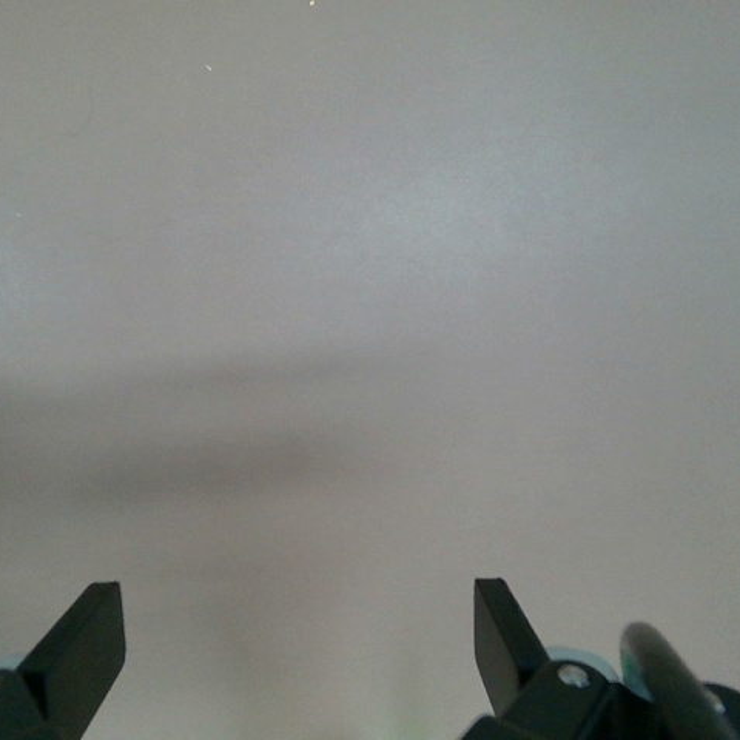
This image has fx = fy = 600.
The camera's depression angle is 82 deg.
